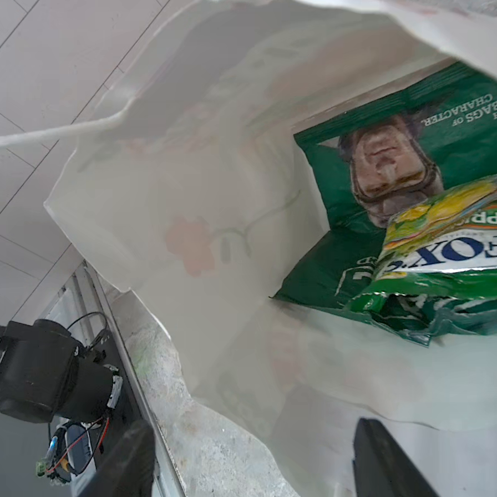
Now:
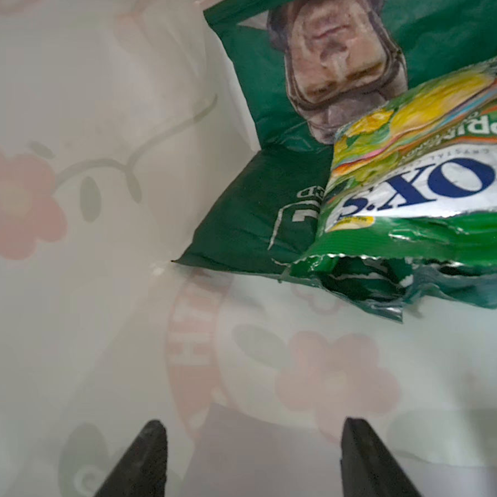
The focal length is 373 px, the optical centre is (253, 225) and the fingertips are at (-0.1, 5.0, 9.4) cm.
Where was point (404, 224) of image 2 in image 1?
[424, 276]
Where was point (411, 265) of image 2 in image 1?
[431, 306]
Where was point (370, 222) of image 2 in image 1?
[403, 275]
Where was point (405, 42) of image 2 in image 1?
[438, 159]
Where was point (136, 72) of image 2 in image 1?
[251, 175]
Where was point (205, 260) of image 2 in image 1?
[290, 299]
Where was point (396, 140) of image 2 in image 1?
[429, 226]
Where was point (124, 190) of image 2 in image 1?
[242, 248]
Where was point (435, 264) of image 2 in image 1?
[442, 299]
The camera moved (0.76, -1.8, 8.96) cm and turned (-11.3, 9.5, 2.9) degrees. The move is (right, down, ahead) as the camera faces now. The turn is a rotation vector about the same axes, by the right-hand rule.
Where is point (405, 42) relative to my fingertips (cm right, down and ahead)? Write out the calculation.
Same point in image 1: (438, 159)
Lens distortion: small
Corrected for the turn = (438, 159) rotated by (11.3, -9.5, -2.9) degrees = (369, 78)
Shift in x = 369 - 405 = -36 px
Pixels from centre = 369 - 253 = 116 px
Depth = (focal length * move right - pixels from centre * move ahead) / shift = (373 * 0.76 - 116 * 8.96) / (-36) = (283.48 - 1039.36) / (-36) = -755.88 / (-36) = 21.0 cm
Right of the camera ≈ 8.6 cm
Down from the camera ≈ -9.7 cm
Offset = (right, down, depth) - fingertips = (8.6, -9.7, 21.0) - (-0.1, 5.0, 9.4) = (8.7, -14.7, 11.6) cm
Between the fingers? no
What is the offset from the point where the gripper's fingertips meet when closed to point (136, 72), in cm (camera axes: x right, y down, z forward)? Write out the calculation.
Same point in image 1: (251, 175)
Lens distortion: small
Corrected for the turn = (251, 175) rotated by (11.3, -9.5, -2.9) degrees = (182, 97)
Shift in x = 182 - 136 = 46 px
Pixels from centre = 182 - 253 = -71 px
Depth = (focal length * move right - pixels from centre * move ahead) / shift = (373 * 0.76 - (-71) * 8.96) / 46 = (283.48 - (-636.16)) / 46 = 919.64 / 46 = 20.0 cm
Right of the camera ≈ -6.3 cm
Down from the camera ≈ -7.7 cm
Offset = (right, down, depth) - fingertips = (-6.3, -7.7, 20.0) - (-0.1, 5.0, 9.4) = (-6.2, -12.7, 10.6) cm
Between the fingers? no
